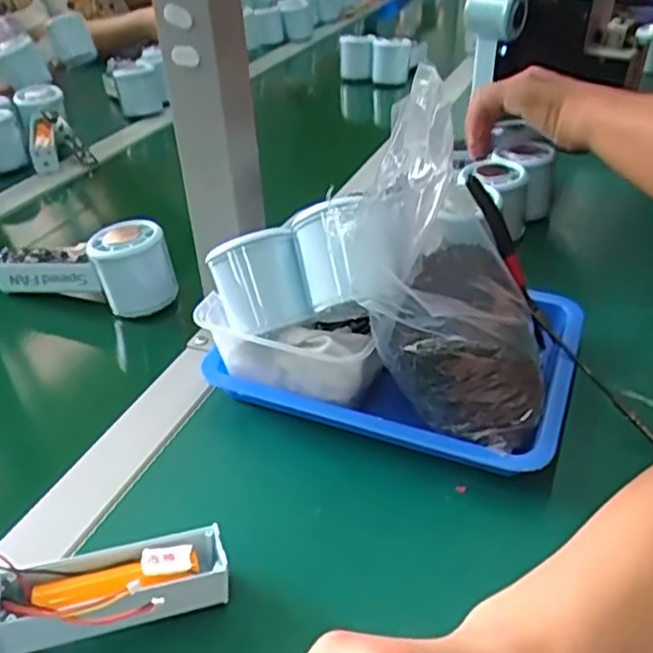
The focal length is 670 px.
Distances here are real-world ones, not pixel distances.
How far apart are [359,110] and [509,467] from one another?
80.0 cm

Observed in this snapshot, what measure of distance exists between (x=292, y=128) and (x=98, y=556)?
1442 millimetres

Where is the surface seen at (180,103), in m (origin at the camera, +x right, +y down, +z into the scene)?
(-0.088, -0.134, 0.403)

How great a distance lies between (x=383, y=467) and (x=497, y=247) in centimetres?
15.2

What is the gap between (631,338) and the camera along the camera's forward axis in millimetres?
476

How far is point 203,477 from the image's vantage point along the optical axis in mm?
400

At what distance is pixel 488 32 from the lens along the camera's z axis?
0.728 meters

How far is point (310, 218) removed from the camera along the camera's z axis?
0.365m

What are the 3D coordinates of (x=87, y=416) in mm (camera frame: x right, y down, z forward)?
(-277, 104, 776)

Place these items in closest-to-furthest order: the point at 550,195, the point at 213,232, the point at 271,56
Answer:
the point at 213,232 < the point at 550,195 < the point at 271,56

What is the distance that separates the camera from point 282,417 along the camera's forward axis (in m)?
0.407

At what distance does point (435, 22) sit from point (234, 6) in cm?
183.5

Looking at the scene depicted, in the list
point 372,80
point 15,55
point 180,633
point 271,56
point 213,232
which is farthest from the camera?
point 271,56

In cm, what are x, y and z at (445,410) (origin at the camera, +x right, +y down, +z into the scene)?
(6.4, 4.5, 36.0)

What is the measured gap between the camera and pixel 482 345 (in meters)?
0.339

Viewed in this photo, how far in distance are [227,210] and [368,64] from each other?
589 millimetres

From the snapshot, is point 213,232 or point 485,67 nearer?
point 213,232

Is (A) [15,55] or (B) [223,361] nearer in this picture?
(B) [223,361]

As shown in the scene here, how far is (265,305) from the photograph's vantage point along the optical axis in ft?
1.284

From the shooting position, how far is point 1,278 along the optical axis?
0.538 meters

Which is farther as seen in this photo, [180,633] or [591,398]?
[591,398]

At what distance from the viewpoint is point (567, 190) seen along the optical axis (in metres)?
0.592

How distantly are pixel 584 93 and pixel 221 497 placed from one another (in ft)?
1.295
